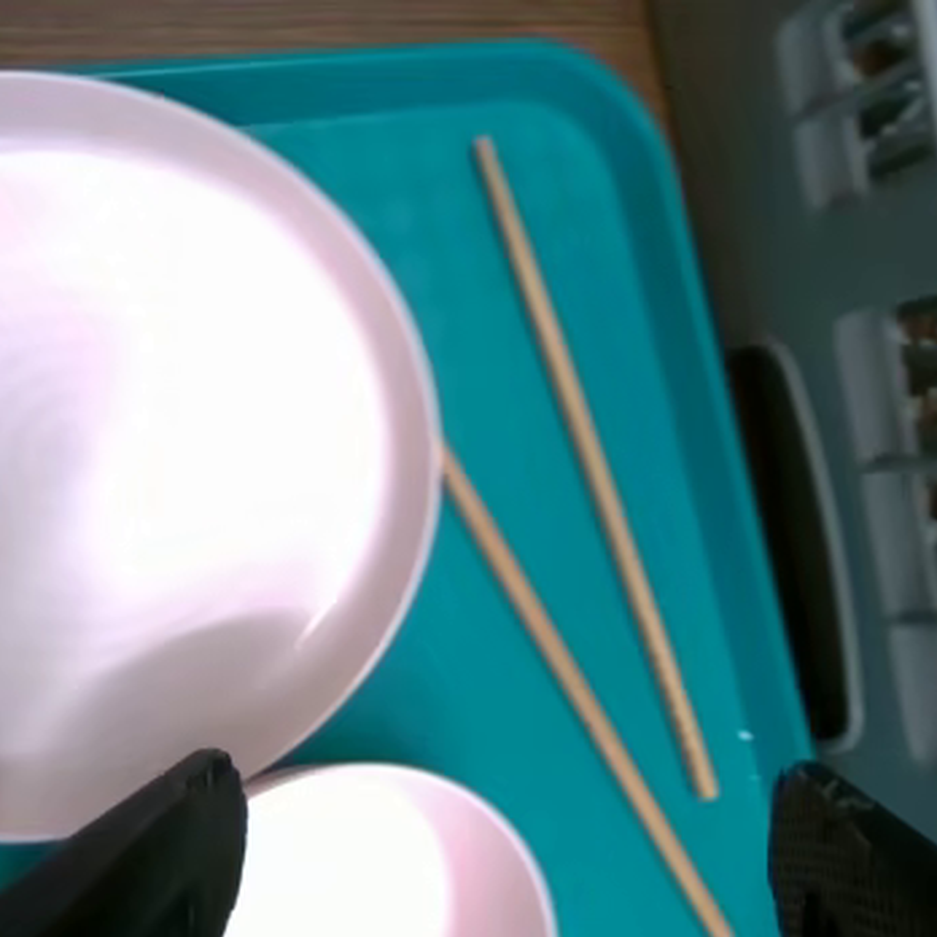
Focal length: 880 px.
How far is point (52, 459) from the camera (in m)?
0.227
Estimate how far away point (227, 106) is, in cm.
25.0
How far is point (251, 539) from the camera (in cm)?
24.8
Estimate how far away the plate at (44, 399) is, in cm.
21.5
